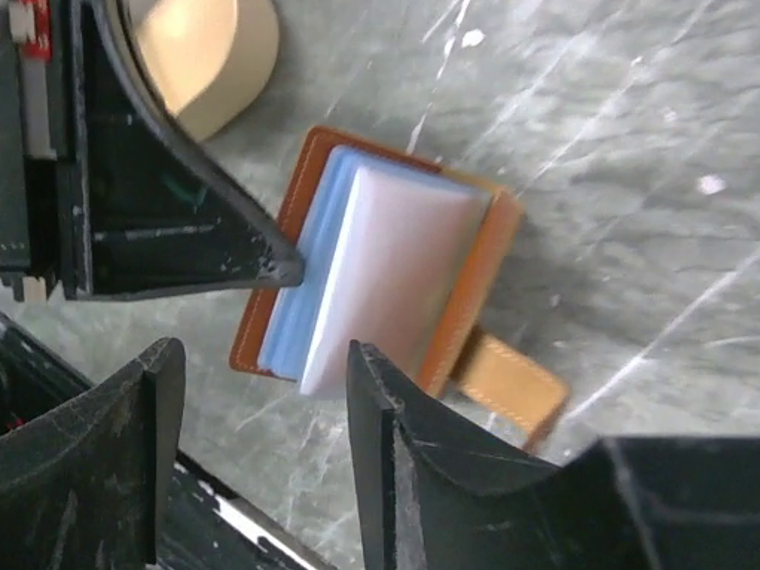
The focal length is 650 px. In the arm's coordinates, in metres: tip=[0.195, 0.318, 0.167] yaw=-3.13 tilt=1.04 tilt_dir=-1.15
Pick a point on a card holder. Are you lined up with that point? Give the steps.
Card holder: pixel (473, 360)
Where the gripper would land if lowered straight down: (440, 338)
Gap right in the image ~ 0.011 m
Gap up in the image ~ -0.008 m
Image right, in the arm's axes = (cos(yaw), sin(yaw)) = (cos(-3.13), sin(-3.13)) = (-1.000, -0.012)
Image up, in the arm's axes = (-sin(yaw), cos(yaw)) = (0.012, -1.000)
Move = gap right * image right + gap up * image up = 0.011 * (-1.000, -0.012) + (-0.008) * (0.012, -1.000) = (-0.011, 0.008) m
Goal = tip + move = (0.195, 0.318) + (-0.011, 0.008) = (0.184, 0.326) m
Distance to move = sqrt((-0.011)**2 + 0.008**2) = 0.014 m
Lined up (within 0.02 m)? 0.014 < 0.02, so yes
